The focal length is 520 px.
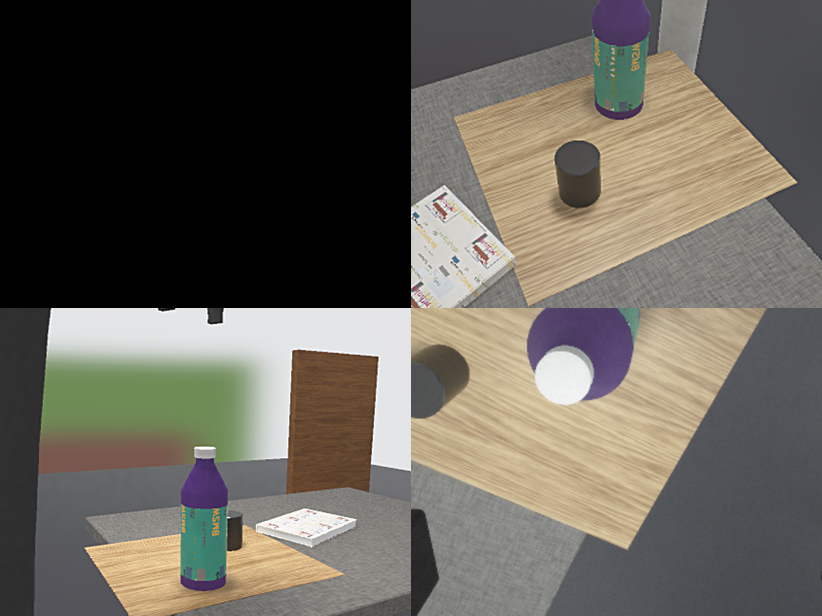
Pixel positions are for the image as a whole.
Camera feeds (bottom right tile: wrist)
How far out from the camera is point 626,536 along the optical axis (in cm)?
56.0

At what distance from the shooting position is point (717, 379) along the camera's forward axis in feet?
1.56

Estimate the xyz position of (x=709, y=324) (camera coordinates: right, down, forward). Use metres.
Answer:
(0.083, -0.124, 0.454)

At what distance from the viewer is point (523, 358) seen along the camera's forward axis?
19.03 inches

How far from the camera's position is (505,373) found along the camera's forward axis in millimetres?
491

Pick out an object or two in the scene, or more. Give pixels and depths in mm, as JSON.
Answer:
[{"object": "cylinder", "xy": [426, 381], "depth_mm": 434}, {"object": "bottle", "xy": [584, 338], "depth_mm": 300}]

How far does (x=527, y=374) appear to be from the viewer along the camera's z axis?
490 millimetres

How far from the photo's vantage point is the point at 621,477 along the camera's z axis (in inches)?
20.85

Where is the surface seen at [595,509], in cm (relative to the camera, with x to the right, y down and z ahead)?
(-2.2, 5.0, 54.9)

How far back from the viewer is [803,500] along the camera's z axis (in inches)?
47.35

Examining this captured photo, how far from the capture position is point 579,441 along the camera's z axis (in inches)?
20.31
